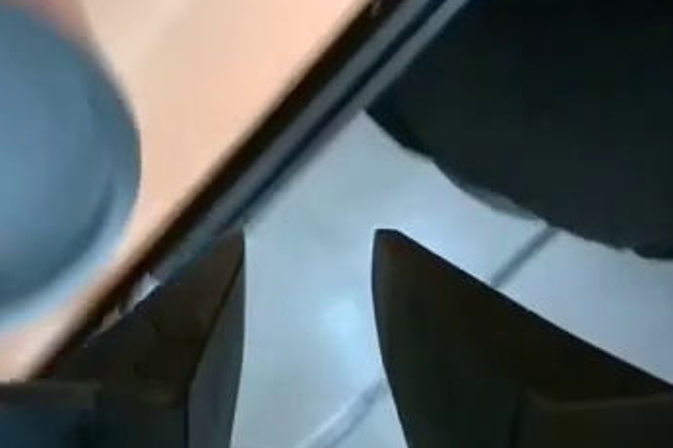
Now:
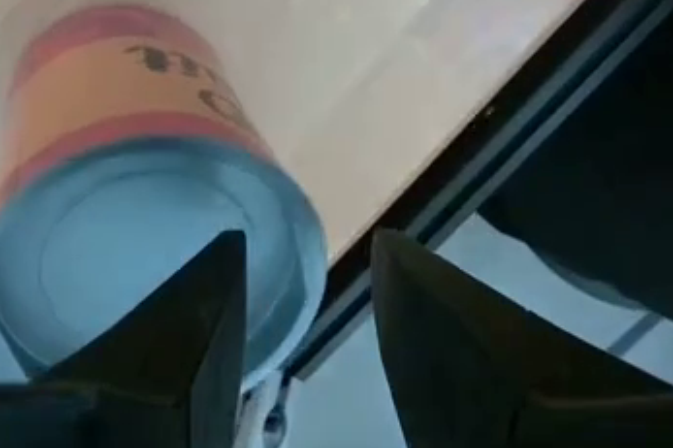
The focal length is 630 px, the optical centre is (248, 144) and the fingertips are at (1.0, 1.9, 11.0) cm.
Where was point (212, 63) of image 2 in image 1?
out of view
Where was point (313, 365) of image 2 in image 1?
[169, 259]
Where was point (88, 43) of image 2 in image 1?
out of view
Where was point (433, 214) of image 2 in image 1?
[311, 121]
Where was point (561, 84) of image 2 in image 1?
out of view
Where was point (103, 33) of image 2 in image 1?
out of view
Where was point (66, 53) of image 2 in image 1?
out of view
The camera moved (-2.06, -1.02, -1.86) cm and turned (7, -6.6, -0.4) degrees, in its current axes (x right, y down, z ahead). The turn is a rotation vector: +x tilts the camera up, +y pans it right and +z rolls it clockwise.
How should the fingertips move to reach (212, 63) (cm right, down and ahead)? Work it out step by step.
Match in image 1: out of view, so can't triangulate
Estimated depth ≈ 17.7 cm
Right of the camera = (x − centre x) × depth ÷ focal length = (212 − 248) × 17.7 ÷ 630 = -1.0 cm
Down from the camera = (y − centre y) × depth ÷ focal length = (63 − 144) × 17.7 ÷ 630 = -2.3 cm
From the fingertips = (right, down, depth) − fingertips = (-1.0, -2.3, 17.7) − (1.0, 1.9, 11.0) = (-2.0, -4.2, 6.7) cm
Between the fingers? no
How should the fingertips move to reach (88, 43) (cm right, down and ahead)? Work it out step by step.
Match in image 1: out of view, so can't triangulate
Estimated depth ≈ 15.2 cm
Right of the camera = (x − centre x) × depth ÷ focal length = (88 − 248) × 15.2 ÷ 630 = -3.9 cm
Down from the camera = (y − centre y) × depth ÷ focal length = (43 − 144) × 15.2 ÷ 630 = -2.4 cm
From the fingertips = (right, down, depth) − fingertips = (-3.9, -2.4, 15.2) − (1.0, 1.9, 11.0) = (-4.9, -4.3, 4.2) cm
Between the fingers? no
